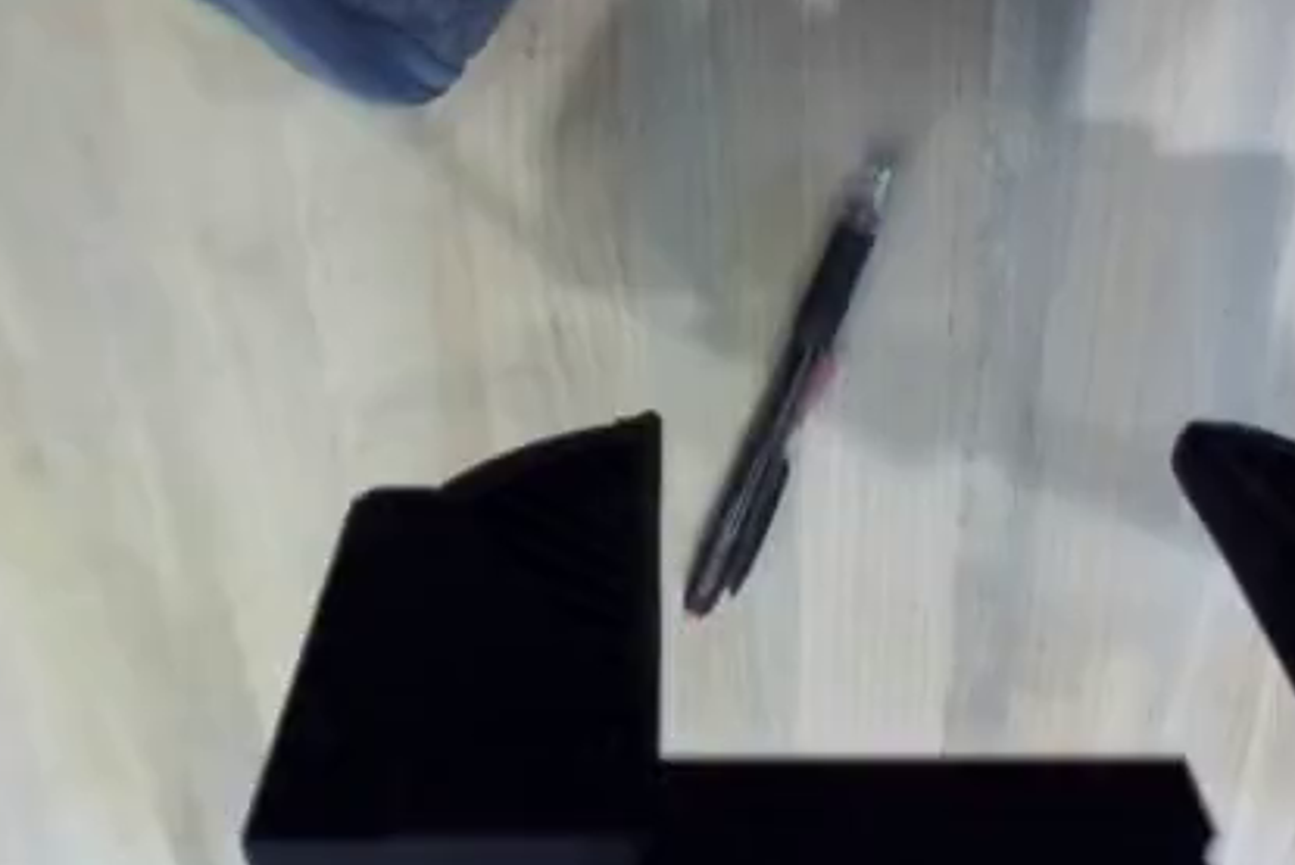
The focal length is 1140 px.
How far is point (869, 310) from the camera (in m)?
0.306
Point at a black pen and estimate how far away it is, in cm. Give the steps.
Pixel: (753, 488)
Edge pixels: (702, 614), (886, 153)
Apparent size = √((886 − 702)² + (614 − 153)²) = 496 px
Real size ≈ 14.6 cm
Distance = focal length × real size / apparent size = 1140 × 14.6 / 496 = 33.6 cm
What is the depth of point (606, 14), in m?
0.282
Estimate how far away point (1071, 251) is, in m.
0.293
